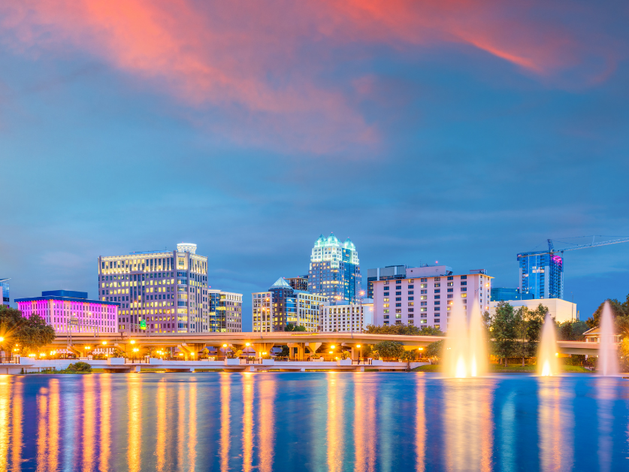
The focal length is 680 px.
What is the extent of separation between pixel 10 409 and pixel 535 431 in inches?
1352

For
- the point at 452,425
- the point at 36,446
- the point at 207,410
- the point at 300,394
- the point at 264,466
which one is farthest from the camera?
the point at 300,394

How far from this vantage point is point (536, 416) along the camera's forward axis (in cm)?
4288

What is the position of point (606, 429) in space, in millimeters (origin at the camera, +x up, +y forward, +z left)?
(-10342, 36174, -15559)

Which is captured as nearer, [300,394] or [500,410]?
[500,410]

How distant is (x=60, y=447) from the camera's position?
29.8m

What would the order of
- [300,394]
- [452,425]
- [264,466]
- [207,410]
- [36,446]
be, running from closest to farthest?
[264,466] → [36,446] → [452,425] → [207,410] → [300,394]

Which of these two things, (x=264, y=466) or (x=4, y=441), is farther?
(x=4, y=441)

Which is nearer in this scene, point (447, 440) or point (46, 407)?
point (447, 440)

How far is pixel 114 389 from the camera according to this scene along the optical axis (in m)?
68.6

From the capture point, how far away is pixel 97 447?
97.5ft

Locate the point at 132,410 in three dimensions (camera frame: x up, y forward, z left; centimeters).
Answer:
(-1165, 4553, 1210)

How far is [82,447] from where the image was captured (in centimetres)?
2980

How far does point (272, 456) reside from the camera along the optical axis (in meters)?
27.5

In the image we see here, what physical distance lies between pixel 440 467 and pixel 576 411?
81.4 feet

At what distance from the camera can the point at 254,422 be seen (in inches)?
1559

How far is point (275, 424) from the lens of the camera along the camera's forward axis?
127ft

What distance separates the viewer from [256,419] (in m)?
41.5

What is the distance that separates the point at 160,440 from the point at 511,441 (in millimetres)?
16420

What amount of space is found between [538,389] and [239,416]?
3838 centimetres

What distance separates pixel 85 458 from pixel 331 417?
18.7m

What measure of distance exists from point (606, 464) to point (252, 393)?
42.6 m

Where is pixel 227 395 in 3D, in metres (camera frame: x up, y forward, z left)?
(-14.19, 60.57, 7.72)
